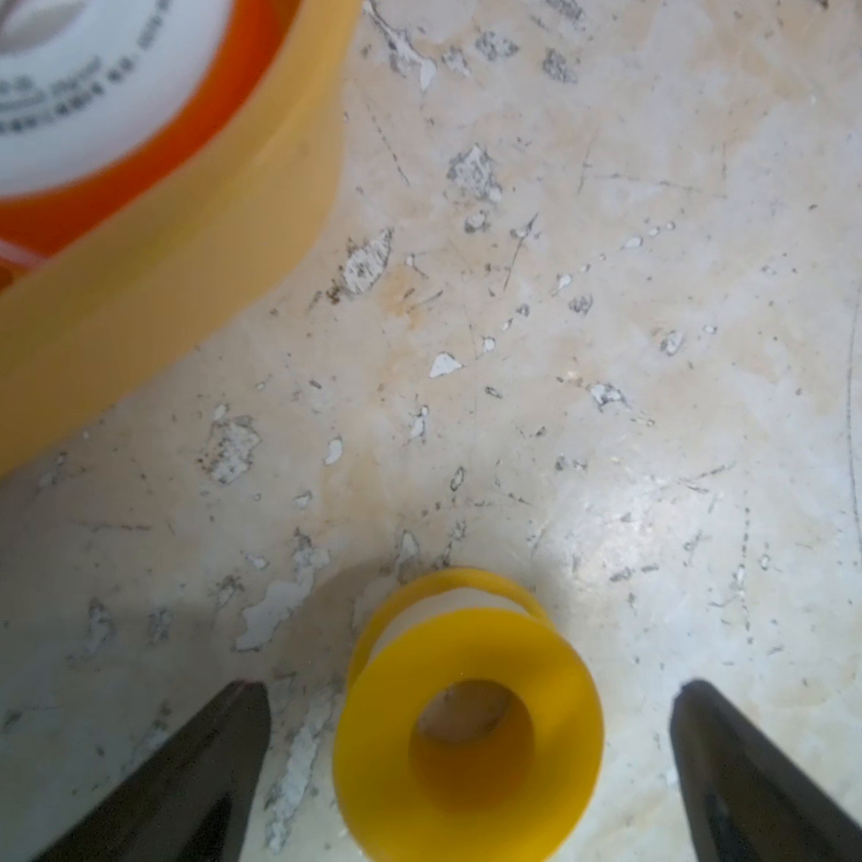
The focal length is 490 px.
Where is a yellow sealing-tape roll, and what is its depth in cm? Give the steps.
Pixel: (440, 797)
Opposite edges: (342, 715), (601, 715)
Span in pixels = 601 - 342 = 259 px
True span ≈ 5.4 cm
Distance = focal length · true span / span in pixels = 490 · 5.4 / 259 = 10.2 cm
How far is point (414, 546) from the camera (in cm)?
12.6
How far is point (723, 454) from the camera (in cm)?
13.9
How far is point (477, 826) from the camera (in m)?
0.101
